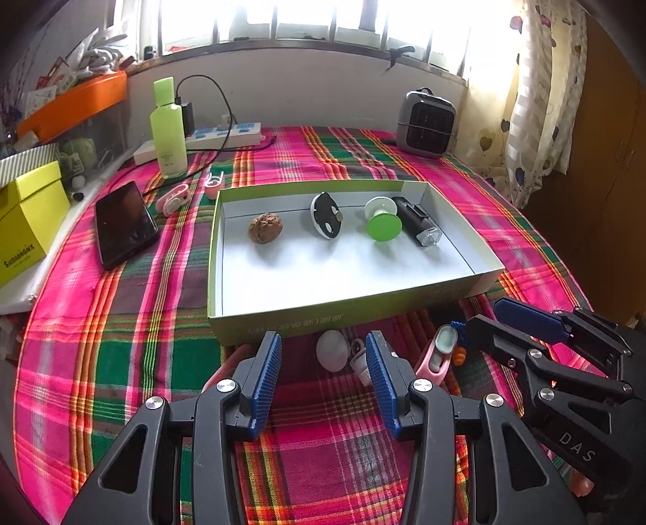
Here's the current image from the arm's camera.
1. Looking at this photo, what's the depth of the box located at (343, 313)?
154 millimetres
2. How far does the walnut located at (265, 228) lie from the point of view of this shot?
202 millimetres
3. distance from camera to the spot at (317, 437)?
122 millimetres
4. What depth does the camera see the spot at (132, 343) at?
142 millimetres
5. Find the distance between the spot at (351, 215) and the camera.
258 millimetres
6. Figure out the depth difference between the spot at (359, 214) and the closer spot at (467, 433)
201 millimetres
7. Nearer to camera: the spot at (283, 288), or the spot at (375, 169)?
the spot at (283, 288)
